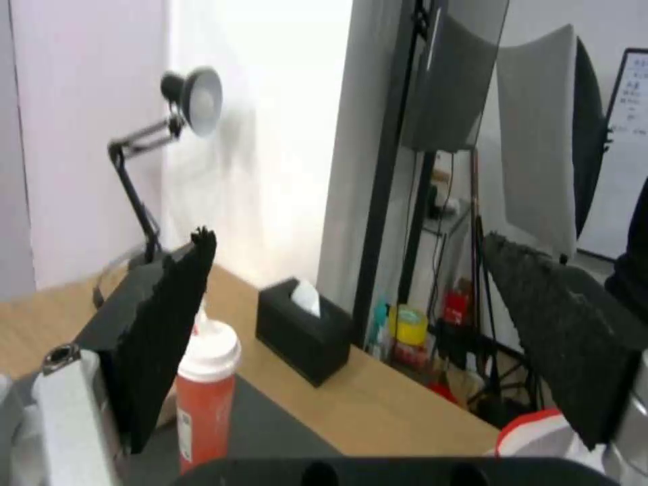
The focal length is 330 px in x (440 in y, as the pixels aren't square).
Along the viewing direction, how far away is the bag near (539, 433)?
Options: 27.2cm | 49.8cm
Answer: 27.2cm
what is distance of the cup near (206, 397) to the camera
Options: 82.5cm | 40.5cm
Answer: 40.5cm
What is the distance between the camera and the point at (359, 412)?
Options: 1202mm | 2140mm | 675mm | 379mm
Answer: 675mm
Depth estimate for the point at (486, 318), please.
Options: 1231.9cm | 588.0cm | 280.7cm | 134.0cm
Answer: 280.7cm
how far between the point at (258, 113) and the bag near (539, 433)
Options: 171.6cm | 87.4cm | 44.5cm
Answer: 87.4cm
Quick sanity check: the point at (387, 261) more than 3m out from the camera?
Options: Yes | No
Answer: No
